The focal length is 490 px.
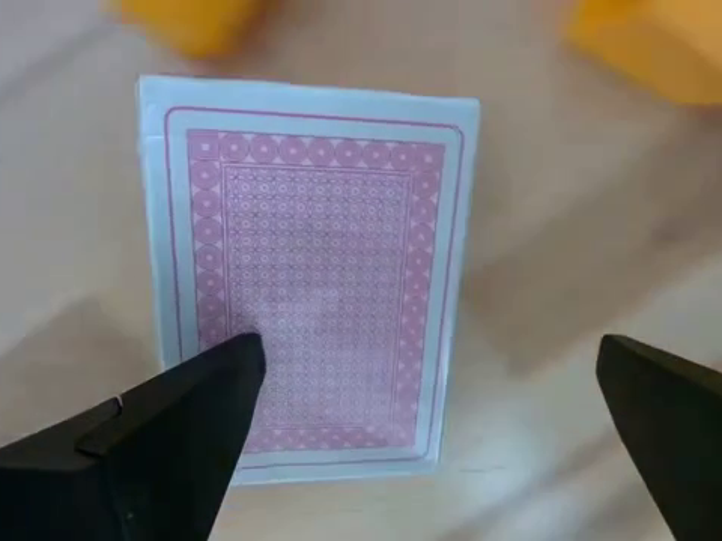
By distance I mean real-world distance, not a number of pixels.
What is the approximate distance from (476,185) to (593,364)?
0.219 ft

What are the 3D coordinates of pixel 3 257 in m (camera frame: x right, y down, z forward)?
(-0.080, -0.003, 0.113)

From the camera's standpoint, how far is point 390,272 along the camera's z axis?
116 mm

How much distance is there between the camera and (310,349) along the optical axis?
0.391 ft

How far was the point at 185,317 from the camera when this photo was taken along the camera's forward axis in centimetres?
11.4

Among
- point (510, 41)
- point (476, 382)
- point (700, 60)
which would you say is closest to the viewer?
point (700, 60)

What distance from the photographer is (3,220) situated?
0.110 m

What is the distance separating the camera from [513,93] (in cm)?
11.5

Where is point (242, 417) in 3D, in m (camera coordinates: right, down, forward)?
(-0.023, 0.029, 0.098)

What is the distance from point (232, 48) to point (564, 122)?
80 mm

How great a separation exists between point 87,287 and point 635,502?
0.590ft

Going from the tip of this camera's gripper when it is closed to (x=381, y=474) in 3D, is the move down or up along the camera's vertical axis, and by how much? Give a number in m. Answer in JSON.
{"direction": "down", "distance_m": 0.036}

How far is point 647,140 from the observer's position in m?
0.122

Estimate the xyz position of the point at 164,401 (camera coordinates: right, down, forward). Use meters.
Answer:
(-0.029, 0.019, 0.073)

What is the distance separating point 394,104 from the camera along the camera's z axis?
10.4cm

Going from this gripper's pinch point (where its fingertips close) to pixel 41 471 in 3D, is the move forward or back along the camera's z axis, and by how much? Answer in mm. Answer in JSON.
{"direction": "back", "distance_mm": 58}

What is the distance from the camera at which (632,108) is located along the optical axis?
11.9 centimetres

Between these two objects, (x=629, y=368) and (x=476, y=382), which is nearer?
(x=629, y=368)

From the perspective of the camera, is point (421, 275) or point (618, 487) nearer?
point (421, 275)

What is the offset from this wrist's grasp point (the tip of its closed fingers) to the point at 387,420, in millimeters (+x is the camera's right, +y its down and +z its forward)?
(-10, 19, 20)

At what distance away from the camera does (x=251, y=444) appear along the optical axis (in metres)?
0.125

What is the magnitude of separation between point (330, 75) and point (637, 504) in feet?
0.550

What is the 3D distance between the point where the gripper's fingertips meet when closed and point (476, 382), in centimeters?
3.5

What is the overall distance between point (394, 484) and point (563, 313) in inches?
2.79

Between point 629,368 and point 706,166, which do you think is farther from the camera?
point 706,166

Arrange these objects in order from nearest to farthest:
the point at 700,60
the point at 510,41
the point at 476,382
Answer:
1. the point at 700,60
2. the point at 510,41
3. the point at 476,382
